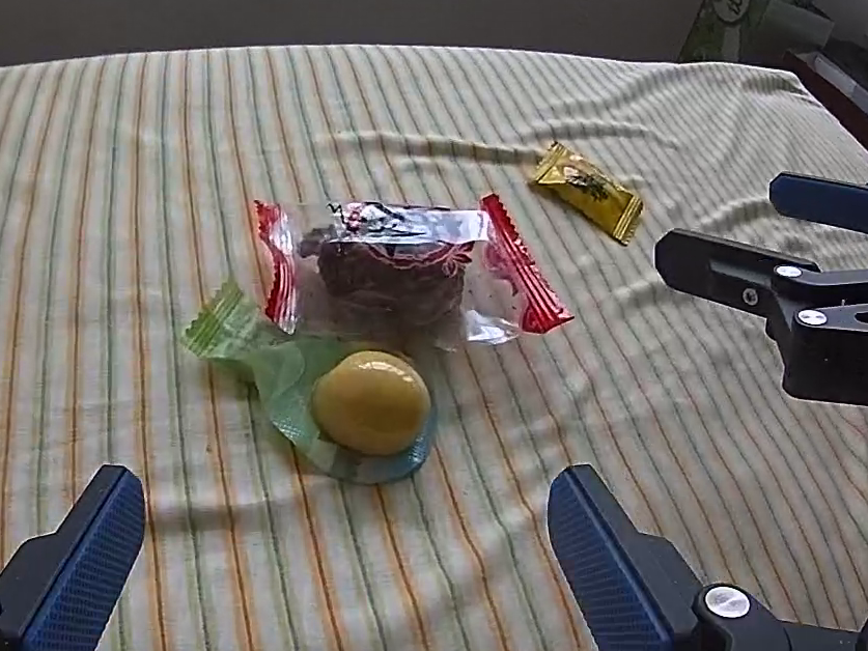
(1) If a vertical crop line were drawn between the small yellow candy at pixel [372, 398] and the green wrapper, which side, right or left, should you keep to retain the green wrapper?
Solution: Left.
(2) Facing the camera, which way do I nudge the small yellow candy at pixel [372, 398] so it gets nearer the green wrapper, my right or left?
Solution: Right.
